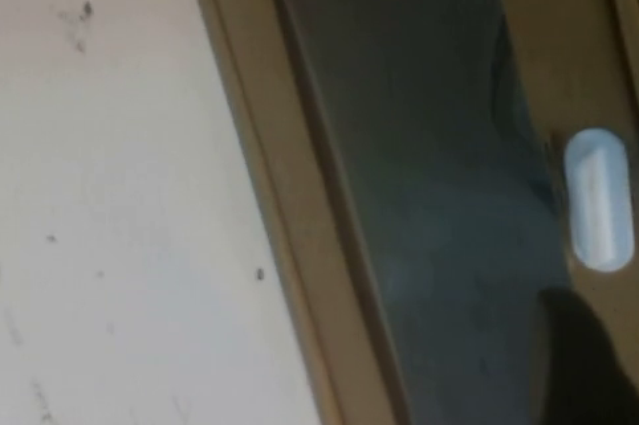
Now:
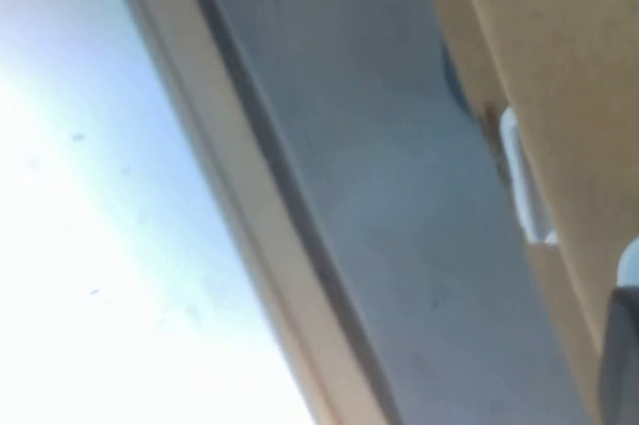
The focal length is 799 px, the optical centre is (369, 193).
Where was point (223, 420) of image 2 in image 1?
out of view
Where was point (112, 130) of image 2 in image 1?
[89, 224]
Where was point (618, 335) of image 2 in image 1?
on the gripper
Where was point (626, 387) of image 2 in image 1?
on the gripper
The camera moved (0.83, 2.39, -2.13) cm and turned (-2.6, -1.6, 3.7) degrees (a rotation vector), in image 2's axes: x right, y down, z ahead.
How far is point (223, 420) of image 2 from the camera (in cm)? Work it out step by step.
Same point in image 1: out of view, so can't triangulate
Depth by eye ~ 27.2 cm
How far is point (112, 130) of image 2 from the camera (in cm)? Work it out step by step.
Same point in image 1: (89, 224)
Lens distortion: small
With the camera's turn undone = (89, 224) rotated by (2.6, 1.6, -3.7) degrees = (116, 205)
Disparity in y = 205 - 130 = 75 px
Pixels from centre = 205 - 193 = 12 px
Depth = (focal length * move down - pixels from centre * move ahead) / disparity = (799 * 2.39 - 12 * (-2.13)) / 75 = (1909.61 - (-25.56)) / 75 = 1935.17 / 75 = 25.8 cm
